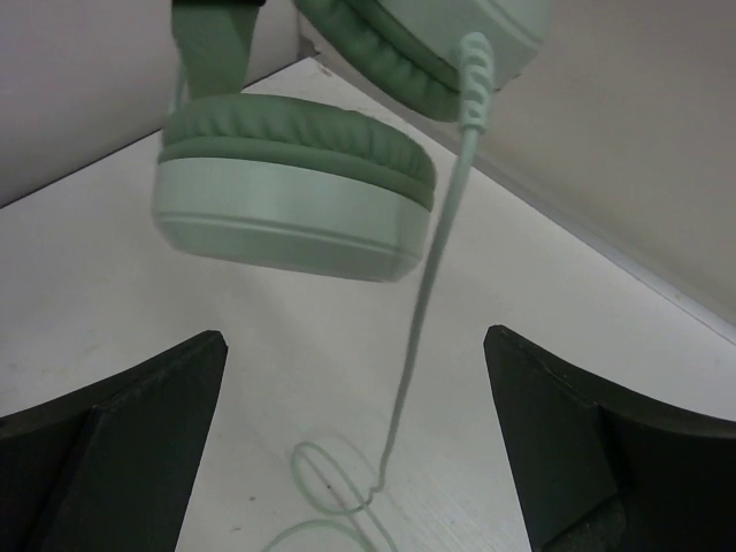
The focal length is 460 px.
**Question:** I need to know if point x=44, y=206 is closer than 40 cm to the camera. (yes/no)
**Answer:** no

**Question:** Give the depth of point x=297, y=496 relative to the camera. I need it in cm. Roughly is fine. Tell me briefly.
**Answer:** Point x=297, y=496 has a depth from the camera of 42 cm.

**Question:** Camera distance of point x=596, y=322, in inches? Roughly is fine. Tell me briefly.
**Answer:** Along the camera's viewing axis, point x=596, y=322 is 20 in out.

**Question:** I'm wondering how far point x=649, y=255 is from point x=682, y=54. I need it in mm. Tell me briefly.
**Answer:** A straight line from point x=682, y=54 to point x=649, y=255 would be 245 mm long.

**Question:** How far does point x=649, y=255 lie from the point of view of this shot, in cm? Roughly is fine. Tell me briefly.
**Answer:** In this image, the depth of point x=649, y=255 is roughly 57 cm.

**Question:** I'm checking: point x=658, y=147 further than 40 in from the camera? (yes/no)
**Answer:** no

